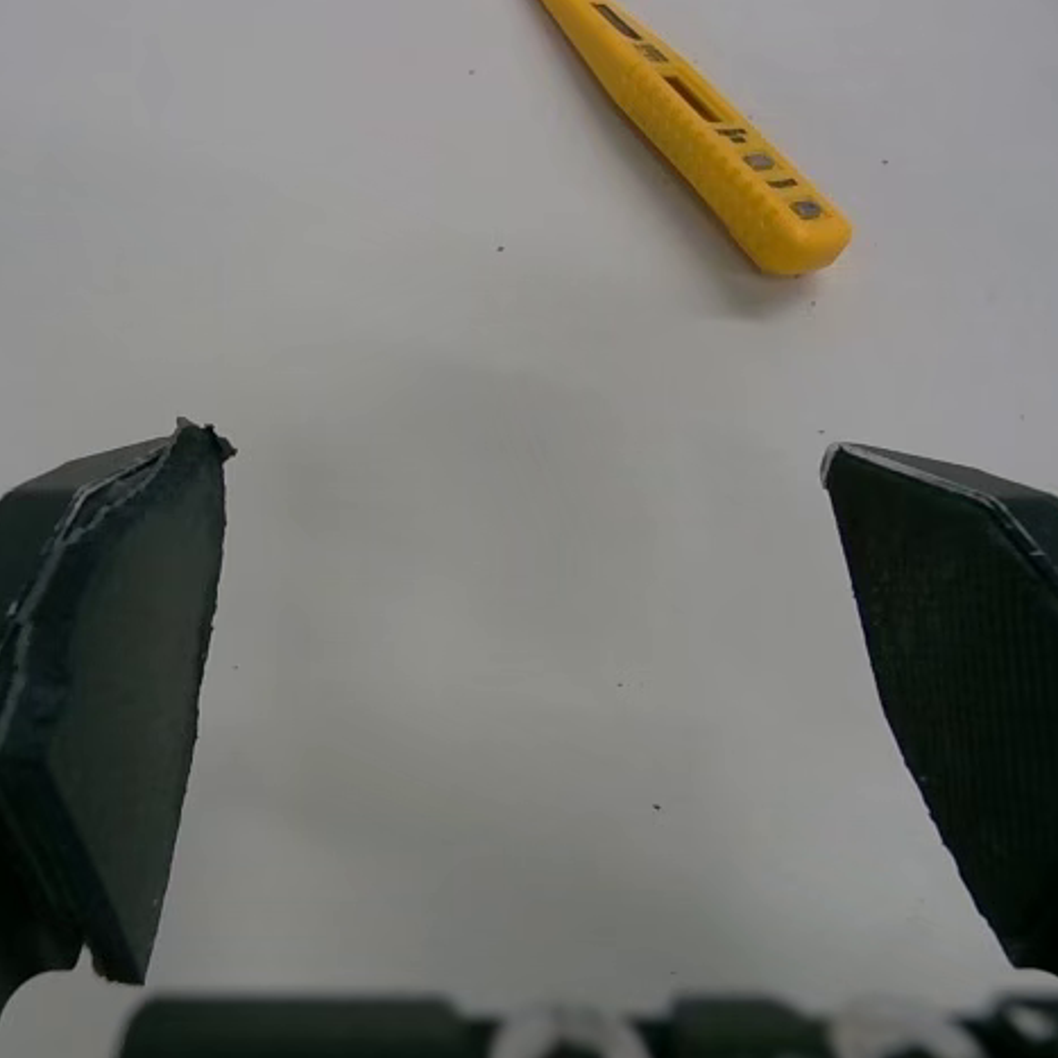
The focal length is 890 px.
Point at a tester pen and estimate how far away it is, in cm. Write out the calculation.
Location: (698, 130)
Opposite edges: (650, 149), (712, 86)
Apparent span = √((712 − 650)² + (149 − 86)²) = 88 px
Actual span ≈ 1.8 cm
Depth = focal length × actual span ÷ apparent span = 890 × 1.8 ÷ 88 = 18.2 cm
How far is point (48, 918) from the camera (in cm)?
6.1
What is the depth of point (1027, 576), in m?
0.07
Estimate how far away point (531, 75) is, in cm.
21.4
